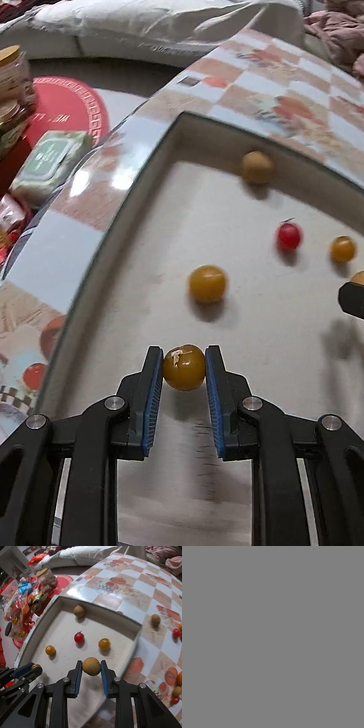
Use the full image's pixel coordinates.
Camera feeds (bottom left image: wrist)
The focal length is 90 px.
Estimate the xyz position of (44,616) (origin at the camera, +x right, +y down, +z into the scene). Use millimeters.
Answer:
(-115, -53, 188)

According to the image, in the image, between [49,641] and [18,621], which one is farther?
[18,621]

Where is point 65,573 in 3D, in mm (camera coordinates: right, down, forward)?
(-485, -1220, 1251)

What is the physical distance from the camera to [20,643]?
0.503 meters

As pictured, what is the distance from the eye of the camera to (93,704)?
129mm

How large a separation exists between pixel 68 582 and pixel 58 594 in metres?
0.136

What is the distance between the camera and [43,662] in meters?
0.178

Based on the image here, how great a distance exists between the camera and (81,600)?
0.571 feet

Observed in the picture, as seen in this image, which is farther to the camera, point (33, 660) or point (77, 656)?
point (33, 660)

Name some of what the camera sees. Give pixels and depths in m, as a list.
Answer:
- speckled brown longan [91,666]: 0.107 m
- checkered tablecloth [142,587]: 0.193 m

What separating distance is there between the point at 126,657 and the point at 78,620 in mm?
132

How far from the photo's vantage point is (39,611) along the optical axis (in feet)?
1.479

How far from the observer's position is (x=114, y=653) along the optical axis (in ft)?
0.511

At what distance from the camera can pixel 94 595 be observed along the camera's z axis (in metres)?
0.215

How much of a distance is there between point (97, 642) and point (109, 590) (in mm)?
151

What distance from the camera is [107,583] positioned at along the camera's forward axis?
222 millimetres

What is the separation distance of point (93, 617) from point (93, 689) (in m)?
0.150

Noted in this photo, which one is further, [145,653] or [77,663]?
[145,653]
